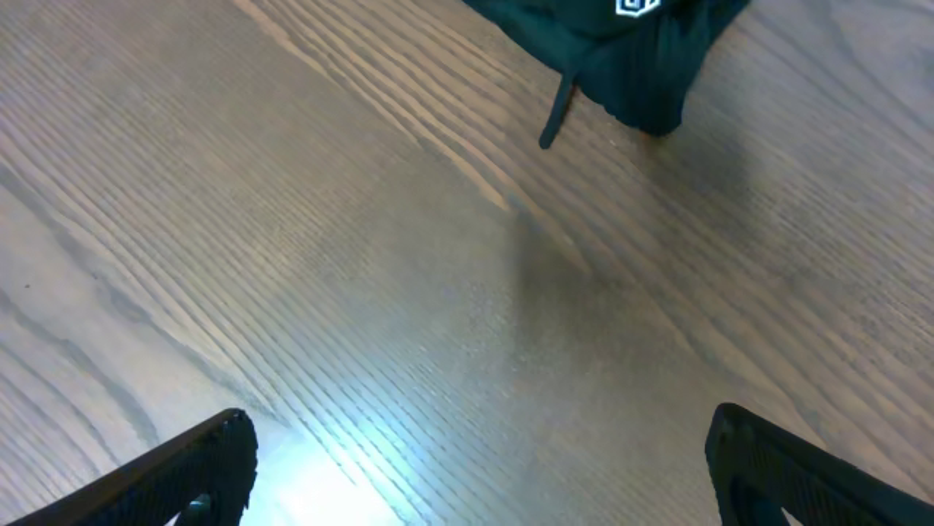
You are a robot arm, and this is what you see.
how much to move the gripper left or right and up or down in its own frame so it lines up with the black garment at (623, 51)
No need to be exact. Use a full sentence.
In the tool frame, pointing the fingers straight at the black garment at (623, 51) calls for a shift of 83mm to the right and 63mm up.
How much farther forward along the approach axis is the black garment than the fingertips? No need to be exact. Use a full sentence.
Projected onto the approach axis, the distance from the fingertips to the black garment comes to 211mm.
